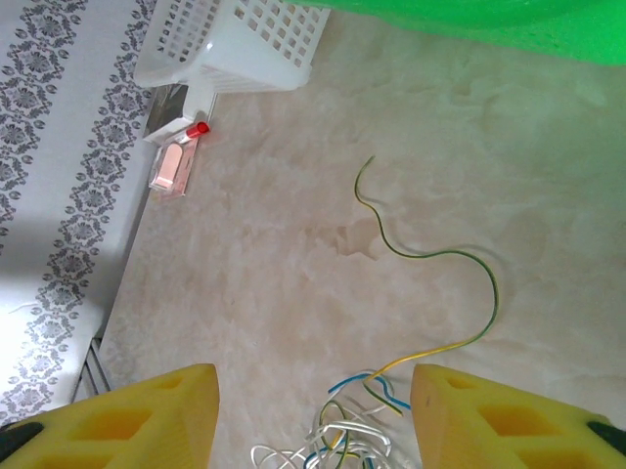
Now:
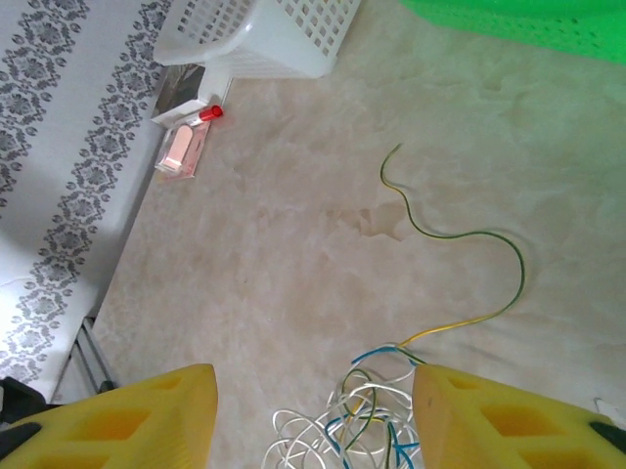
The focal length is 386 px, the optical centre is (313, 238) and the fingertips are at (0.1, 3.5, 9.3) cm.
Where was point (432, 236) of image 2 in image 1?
[406, 255]
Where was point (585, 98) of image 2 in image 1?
[556, 99]
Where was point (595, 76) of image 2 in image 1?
[566, 75]
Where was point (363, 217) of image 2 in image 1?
[340, 235]
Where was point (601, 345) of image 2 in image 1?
[579, 377]
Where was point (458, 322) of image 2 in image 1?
[434, 349]
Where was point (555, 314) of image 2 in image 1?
[531, 340]
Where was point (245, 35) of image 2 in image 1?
[208, 54]
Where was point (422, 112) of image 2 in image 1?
[393, 122]
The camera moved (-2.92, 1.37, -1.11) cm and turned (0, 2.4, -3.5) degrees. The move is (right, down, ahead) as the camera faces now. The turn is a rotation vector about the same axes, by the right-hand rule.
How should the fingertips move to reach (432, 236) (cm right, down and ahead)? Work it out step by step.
Match in image 1: (406, 255)
Lens distortion: small
Corrected for the turn = (406, 255) rotated by (0, -2.4, 3.5) degrees = (388, 260)
Parallax in x = 388 - 432 = -44 px
Pixels from centre = 388 - 313 = 75 px
Depth = (focal length · move right - pixels from centre · move ahead) / parallax = (386 · (-2.92) - 75 · (-1.11)) / (-44) = (-1127.12 - (-83.25)) / (-44) = -1043.87 / (-44) = 23.7 cm
Right of the camera = (x - centre x) · depth / focal length = (432 - 313) · 23.7 / 386 = 7.3 cm
Down from the camera = (y - centre y) · depth / focal length = (236 - 238) · 23.7 / 386 = -0.1 cm
Offset = (right, down, depth) - fingertips = (7.3, -0.1, 23.7) - (0.1, 3.5, 9.3) = (7.2, -3.6, 14.4) cm
Would closing now pinch that exact spot? no
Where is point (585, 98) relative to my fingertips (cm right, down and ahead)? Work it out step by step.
Match in image 1: (556, 99)
Lens distortion: small
Corrected for the turn = (556, 99) rotated by (0, -2.4, 3.5) degrees = (542, 117)
Parallax in x = 542 - 585 = -43 px
Pixels from centre = 542 - 313 = 229 px
Depth = (focal length · move right - pixels from centre · move ahead) / parallax = (386 · (-2.92) - 229 · (-1.11)) / (-43) = (-1127.12 - (-254.19)) / (-43) = -872.93 / (-43) = 20.3 cm
Right of the camera ≈ 14.5 cm
Down from the camera ≈ -7.5 cm
Offset = (right, down, depth) - fingertips = (14.5, -7.5, 20.3) - (0.1, 3.5, 9.3) = (14.4, -11.0, 11.0) cm
Would closing now pinch that exact spot? no
